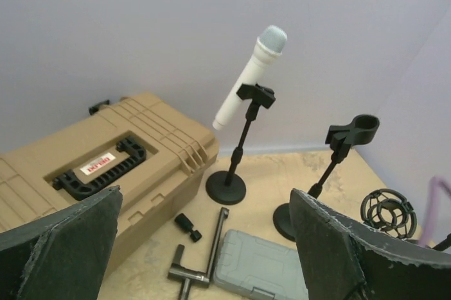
Suppose someone exchanges the positions of the white microphone at column 272, row 40 and the handle at column 81, row 190; where would the white microphone at column 272, row 40 sit relative to the handle at column 81, row 190 in the photo, left or right?
left
Suppose a haze effect is added that grows stronger toward the bottom of the picture; which of the white microphone at column 272, row 40 or the handle at column 81, row 190 looks hazier?
the handle
Counting pixel rows from the top of the image, which of the handle at column 81, row 190 or the white microphone at column 272, row 40 has the higher row index?
the handle
Swiping the white microphone at column 272, row 40 toward the gripper: right or left, from the camera's view?
left
